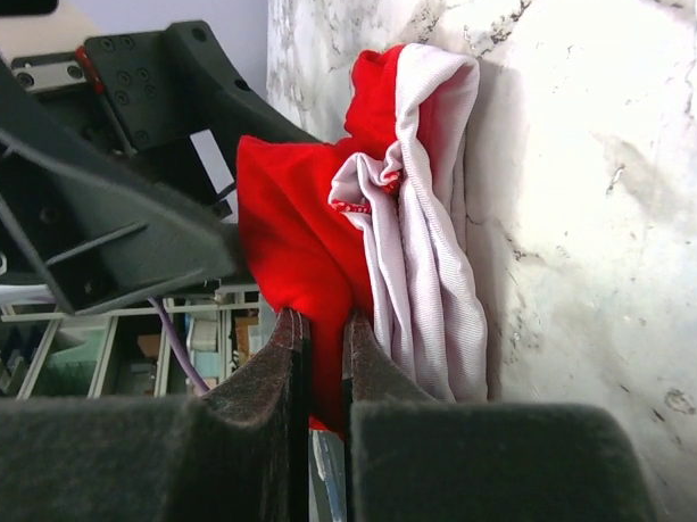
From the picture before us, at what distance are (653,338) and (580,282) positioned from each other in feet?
0.039

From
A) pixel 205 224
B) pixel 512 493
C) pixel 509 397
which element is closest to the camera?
pixel 512 493

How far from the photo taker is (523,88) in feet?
0.221

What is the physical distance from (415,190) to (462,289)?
0.024 meters

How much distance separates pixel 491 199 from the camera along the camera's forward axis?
0.078m

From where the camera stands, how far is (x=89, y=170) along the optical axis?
5.33 inches

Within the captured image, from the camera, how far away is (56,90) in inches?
7.22

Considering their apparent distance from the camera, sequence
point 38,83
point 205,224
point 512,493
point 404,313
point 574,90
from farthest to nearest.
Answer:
point 38,83 > point 205,224 > point 404,313 > point 574,90 > point 512,493

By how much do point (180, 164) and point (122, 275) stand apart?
0.074 meters

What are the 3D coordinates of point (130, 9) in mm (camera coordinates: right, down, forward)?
(-272, -313, 551)

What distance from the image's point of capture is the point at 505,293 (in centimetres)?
7.7

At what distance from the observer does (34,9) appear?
0.610 feet

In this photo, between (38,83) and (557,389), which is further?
(38,83)

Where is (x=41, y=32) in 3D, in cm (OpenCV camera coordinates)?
(-13.2, -9.8, 19.0)

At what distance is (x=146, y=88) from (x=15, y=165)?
0.075 m

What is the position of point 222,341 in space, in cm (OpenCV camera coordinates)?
(-86.2, 55.2, 304.8)

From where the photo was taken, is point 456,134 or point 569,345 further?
point 456,134

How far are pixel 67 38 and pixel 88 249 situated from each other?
0.108 metres

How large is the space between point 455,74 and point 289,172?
63mm

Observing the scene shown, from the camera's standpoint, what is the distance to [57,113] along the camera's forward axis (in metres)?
0.185

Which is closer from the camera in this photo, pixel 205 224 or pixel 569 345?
pixel 569 345

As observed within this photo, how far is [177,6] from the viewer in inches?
22.01

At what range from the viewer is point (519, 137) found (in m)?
0.070
